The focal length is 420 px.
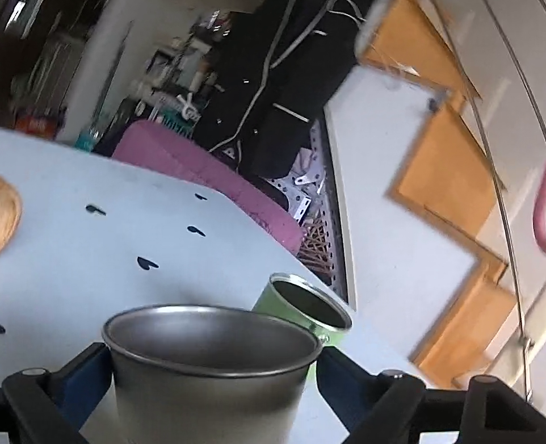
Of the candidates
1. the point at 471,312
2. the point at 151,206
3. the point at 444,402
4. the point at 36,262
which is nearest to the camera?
the point at 444,402

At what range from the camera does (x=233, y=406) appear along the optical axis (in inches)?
4.31

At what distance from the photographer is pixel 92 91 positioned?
2293 mm

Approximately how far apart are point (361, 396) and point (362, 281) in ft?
2.36

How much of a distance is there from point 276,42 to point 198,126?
344mm

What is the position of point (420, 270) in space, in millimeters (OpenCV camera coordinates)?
(271, 84, 736)

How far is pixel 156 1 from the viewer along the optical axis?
86.68 inches

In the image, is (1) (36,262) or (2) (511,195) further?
(2) (511,195)

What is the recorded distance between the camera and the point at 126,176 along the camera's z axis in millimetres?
650

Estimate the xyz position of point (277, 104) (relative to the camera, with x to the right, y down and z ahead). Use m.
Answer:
(0.015, -0.282, 0.997)

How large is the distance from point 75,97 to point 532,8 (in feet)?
7.89

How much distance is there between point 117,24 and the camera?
2.16 meters

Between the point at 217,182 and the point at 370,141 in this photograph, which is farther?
the point at 217,182

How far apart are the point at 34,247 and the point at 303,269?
0.44 m

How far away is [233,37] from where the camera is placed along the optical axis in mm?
1153

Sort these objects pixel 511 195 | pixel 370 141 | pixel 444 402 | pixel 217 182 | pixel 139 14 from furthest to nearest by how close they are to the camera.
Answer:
pixel 139 14 > pixel 511 195 > pixel 217 182 > pixel 370 141 > pixel 444 402

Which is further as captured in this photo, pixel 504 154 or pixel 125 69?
pixel 125 69

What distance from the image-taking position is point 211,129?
115.7 cm

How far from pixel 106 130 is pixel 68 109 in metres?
0.52

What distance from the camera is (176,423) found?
4.31 inches

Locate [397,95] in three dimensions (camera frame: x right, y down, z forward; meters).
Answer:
(0.264, -0.264, 0.836)

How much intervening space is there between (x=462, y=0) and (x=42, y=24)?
12.704 feet

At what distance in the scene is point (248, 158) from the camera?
1037 millimetres
